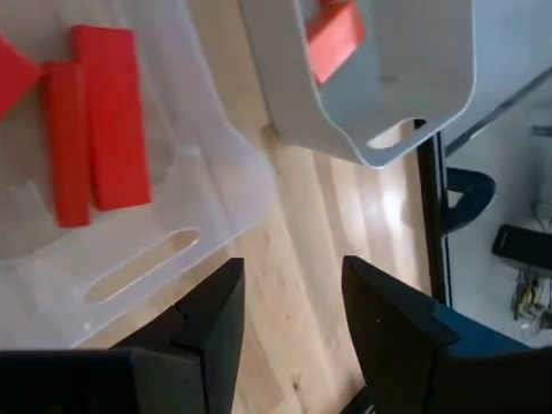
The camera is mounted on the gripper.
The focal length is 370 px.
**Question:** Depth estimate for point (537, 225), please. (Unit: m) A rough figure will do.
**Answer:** 3.23 metres

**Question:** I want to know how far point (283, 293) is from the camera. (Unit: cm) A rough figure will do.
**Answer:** 32 centimetres

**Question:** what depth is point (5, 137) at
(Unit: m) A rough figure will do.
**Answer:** 0.17 metres

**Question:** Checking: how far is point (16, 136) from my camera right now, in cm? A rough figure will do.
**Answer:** 17 centimetres

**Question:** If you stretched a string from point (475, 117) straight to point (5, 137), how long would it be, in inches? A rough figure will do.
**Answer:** 101 inches

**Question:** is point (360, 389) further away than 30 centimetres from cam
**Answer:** yep

